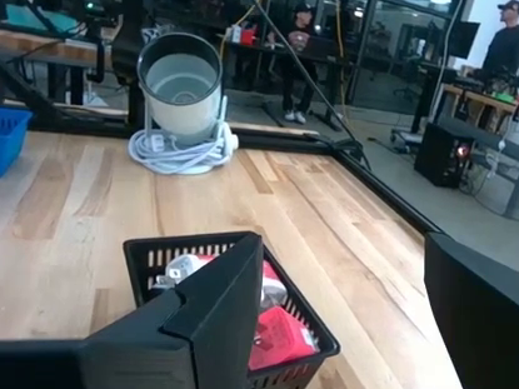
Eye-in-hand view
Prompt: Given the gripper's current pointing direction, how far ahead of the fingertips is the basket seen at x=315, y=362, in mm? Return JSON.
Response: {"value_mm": 108}

